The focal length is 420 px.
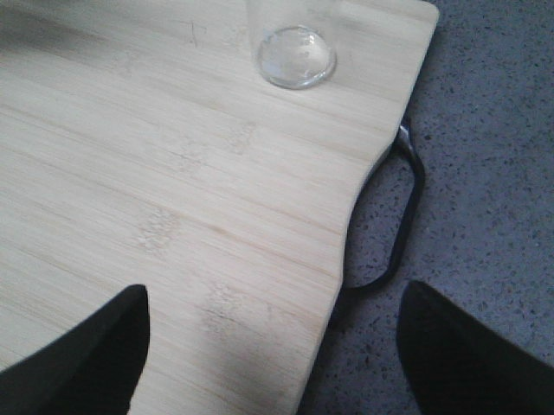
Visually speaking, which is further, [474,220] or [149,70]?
[149,70]

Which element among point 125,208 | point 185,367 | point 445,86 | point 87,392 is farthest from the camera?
point 445,86

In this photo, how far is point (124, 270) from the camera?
18.0 centimetres

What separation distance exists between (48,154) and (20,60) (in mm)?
68

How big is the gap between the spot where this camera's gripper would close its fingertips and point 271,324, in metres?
0.06

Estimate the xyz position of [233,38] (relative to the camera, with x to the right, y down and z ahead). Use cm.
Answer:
(-2.7, -9.0, 24.0)

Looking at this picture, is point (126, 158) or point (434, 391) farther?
point (126, 158)

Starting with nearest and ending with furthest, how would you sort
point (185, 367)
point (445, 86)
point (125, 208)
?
point (185, 367) → point (125, 208) → point (445, 86)

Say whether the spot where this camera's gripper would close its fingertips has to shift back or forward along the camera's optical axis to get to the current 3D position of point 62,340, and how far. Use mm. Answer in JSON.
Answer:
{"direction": "back", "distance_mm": 34}

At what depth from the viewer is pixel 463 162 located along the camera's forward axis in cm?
22.3

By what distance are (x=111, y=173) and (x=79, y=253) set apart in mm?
40

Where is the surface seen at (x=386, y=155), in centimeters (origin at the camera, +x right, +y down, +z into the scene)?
(5.4, -2.2, 21.6)

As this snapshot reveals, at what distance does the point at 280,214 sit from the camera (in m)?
0.19

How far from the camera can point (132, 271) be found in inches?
7.07

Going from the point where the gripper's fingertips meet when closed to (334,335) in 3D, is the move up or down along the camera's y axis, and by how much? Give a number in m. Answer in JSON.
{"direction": "down", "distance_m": 0.028}

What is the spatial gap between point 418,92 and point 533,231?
0.314 feet

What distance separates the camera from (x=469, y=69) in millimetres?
251

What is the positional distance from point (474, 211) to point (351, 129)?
0.239 ft

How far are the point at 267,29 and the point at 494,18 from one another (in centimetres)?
16.3

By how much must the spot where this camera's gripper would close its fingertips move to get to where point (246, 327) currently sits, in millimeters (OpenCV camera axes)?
(-14, 20, 51)

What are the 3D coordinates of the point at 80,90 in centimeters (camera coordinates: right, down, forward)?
(-10.5, -5.7, 22.4)

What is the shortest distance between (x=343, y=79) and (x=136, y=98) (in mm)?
109

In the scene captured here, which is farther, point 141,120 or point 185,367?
point 141,120

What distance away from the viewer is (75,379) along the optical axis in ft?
0.24

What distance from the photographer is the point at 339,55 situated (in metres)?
0.23

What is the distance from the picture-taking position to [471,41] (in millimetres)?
261

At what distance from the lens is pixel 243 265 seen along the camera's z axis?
18.0cm
